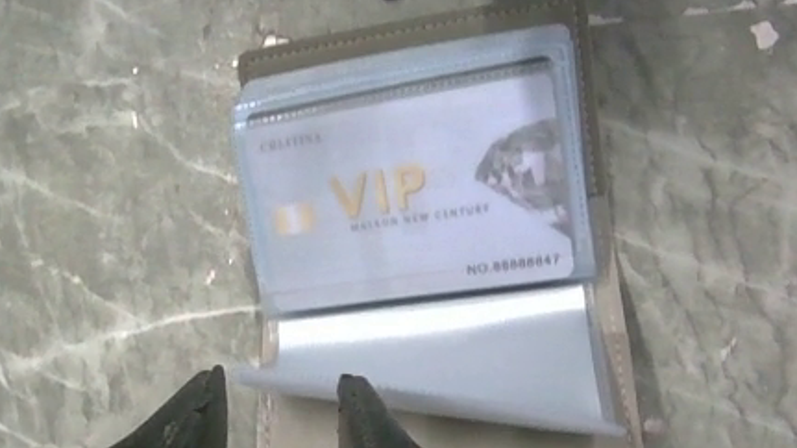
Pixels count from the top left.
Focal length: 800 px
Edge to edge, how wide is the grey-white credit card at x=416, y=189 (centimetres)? Maybe 5.8 cm.
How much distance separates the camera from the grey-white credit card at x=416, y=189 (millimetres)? The camera is 221 mm from the grey-white credit card at x=416, y=189.
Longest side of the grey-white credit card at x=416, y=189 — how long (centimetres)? Estimated 9.3 cm.
